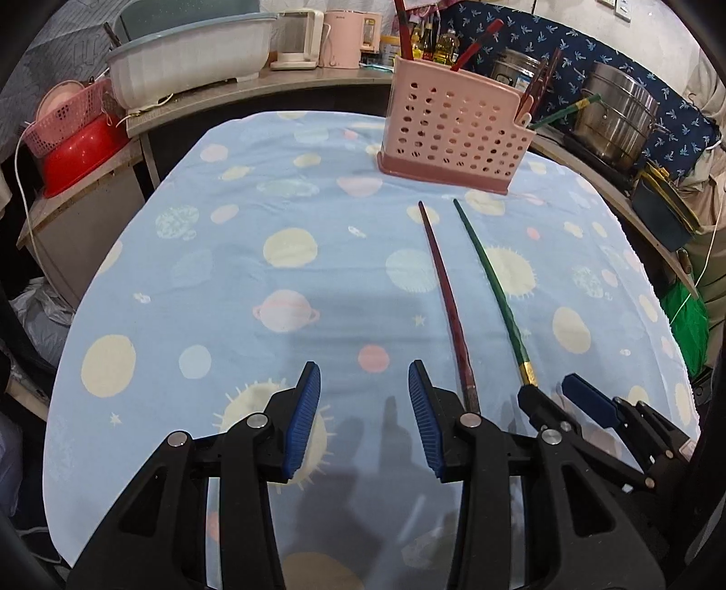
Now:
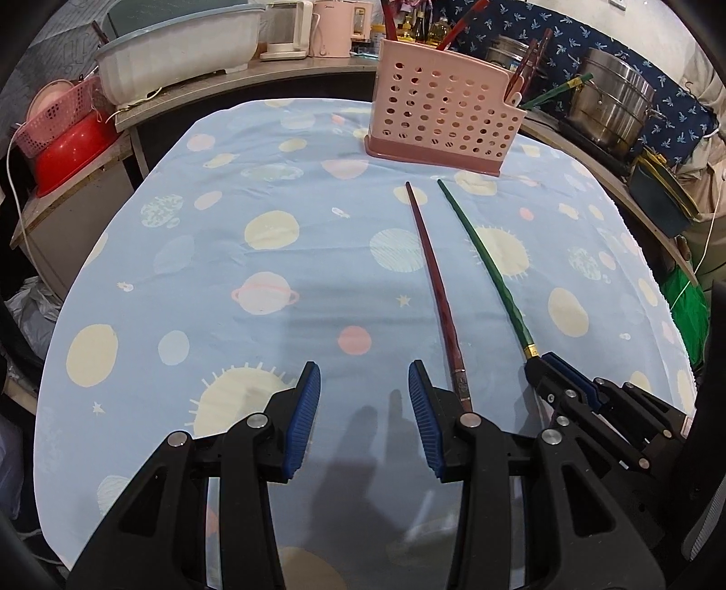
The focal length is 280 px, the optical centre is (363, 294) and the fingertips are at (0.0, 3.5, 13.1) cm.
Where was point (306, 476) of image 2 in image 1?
[318, 484]
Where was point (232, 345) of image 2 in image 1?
[253, 360]
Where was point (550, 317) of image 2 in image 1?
[554, 336]
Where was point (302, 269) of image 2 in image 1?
[321, 288]
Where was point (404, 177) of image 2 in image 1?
[417, 196]
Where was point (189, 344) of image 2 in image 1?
[211, 359]
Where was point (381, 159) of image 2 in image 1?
[394, 177]
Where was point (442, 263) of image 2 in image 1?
[455, 283]
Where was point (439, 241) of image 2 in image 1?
[452, 262]
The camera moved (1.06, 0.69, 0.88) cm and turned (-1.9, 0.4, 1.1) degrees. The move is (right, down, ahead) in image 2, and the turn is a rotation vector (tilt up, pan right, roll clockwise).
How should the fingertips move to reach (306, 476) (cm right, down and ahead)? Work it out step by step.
In image 1: (318, 484)
Lens distortion: too large to triangulate
Estimated depth ≈ 11.5 cm
Right of the camera ≈ -2.8 cm
Down from the camera ≈ 9.0 cm
From the fingertips = (right, down, depth) - fingertips = (-2.8, 9.0, 11.5) - (0.0, 3.5, 13.1) = (-2.8, 5.5, -1.6) cm
Between the fingers? no
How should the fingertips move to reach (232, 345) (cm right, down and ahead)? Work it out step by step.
In image 1: (253, 360)
Lens distortion: too large to triangulate
Estimated depth ≈ 15.4 cm
Right of the camera ≈ -7.9 cm
Down from the camera ≈ 3.1 cm
From the fingertips = (right, down, depth) - fingertips = (-7.9, 3.1, 15.4) - (0.0, 3.5, 13.1) = (-7.9, -0.4, 2.3) cm
Between the fingers? no
